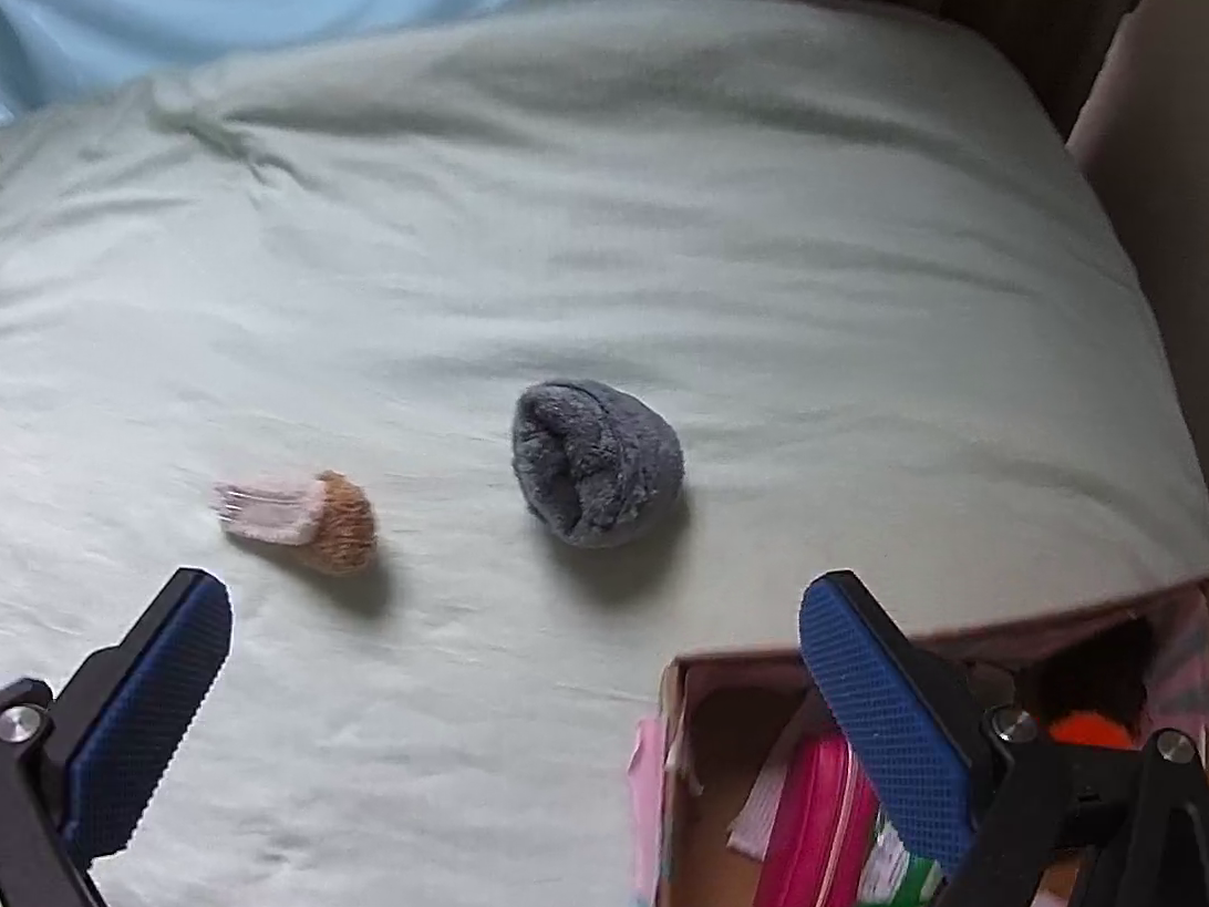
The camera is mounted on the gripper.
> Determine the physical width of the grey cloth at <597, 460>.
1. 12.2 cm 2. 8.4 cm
2. 8.4 cm
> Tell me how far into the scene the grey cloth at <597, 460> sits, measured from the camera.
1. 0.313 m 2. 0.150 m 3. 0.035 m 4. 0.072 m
1. 0.313 m
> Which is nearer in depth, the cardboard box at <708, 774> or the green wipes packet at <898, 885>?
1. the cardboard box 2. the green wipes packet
2. the green wipes packet
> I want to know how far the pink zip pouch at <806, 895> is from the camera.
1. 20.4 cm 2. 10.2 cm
1. 20.4 cm
